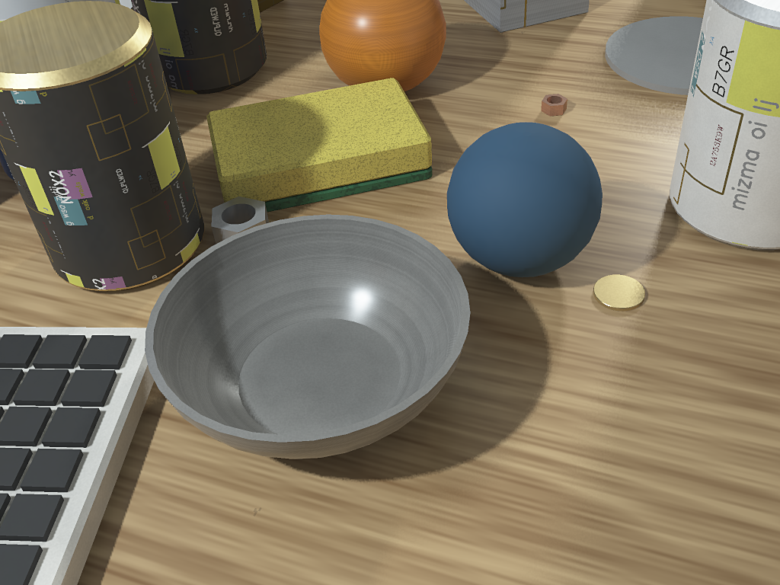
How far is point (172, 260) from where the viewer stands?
1.258 feet

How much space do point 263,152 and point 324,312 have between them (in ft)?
0.350

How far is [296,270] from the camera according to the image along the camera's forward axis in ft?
1.176

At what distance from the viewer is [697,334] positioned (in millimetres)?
341

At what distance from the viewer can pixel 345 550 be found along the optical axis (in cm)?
27.8

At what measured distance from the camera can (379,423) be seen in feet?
0.884

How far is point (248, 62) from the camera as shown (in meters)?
0.517

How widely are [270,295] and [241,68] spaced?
0.705 feet

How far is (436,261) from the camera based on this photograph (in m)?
0.329

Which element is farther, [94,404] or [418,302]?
[418,302]

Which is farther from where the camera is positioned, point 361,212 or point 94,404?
point 361,212

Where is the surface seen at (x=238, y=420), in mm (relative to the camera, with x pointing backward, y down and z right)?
(-312, 48, -57)

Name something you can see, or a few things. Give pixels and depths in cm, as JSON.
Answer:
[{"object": "can", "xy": [96, 145], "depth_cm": 33.1}, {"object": "nut", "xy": [237, 215], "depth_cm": 41.1}]

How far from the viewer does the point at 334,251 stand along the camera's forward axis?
0.357 metres

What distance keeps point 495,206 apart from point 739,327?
4.46 inches

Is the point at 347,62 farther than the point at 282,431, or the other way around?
the point at 347,62

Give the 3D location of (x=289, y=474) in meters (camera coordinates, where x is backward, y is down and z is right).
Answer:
(-0.303, 0.066, -0.037)

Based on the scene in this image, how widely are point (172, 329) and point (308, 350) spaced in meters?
0.056
